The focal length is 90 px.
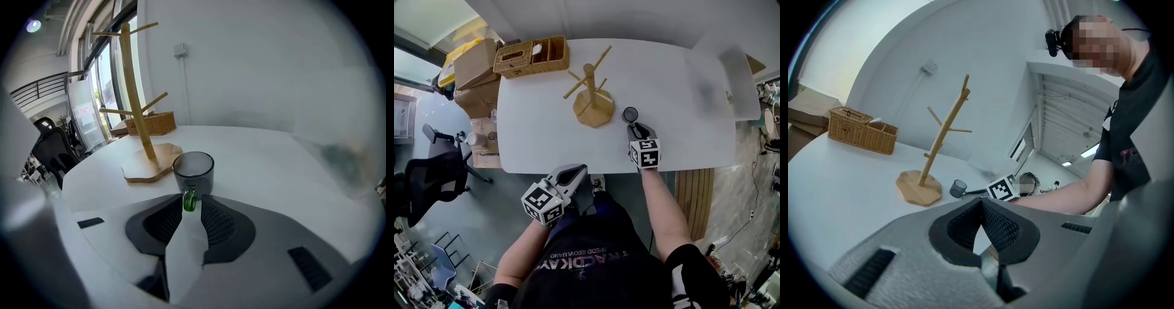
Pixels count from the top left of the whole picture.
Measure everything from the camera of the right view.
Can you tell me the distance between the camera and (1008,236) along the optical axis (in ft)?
0.187

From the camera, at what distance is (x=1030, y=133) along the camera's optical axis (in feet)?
10.167

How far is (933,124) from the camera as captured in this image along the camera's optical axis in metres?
0.643

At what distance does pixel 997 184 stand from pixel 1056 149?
454.5 centimetres

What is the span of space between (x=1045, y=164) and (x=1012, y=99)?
12.784ft

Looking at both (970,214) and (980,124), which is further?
(980,124)

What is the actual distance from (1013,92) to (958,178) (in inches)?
51.58

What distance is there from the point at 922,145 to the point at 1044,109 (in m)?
2.845

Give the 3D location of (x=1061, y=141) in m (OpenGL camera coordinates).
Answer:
(2.921, 0.449, -2.689)

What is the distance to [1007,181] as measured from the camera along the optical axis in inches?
9.22

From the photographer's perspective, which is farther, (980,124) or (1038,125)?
(1038,125)

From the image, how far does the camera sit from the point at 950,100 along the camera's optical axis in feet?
2.116

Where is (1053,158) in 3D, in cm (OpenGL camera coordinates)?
(346.0, -28.1, -370.7)

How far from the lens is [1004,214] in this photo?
0.218ft

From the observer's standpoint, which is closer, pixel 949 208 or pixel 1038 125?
pixel 949 208

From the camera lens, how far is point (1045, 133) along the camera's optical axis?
9.957ft

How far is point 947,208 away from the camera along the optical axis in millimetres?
78
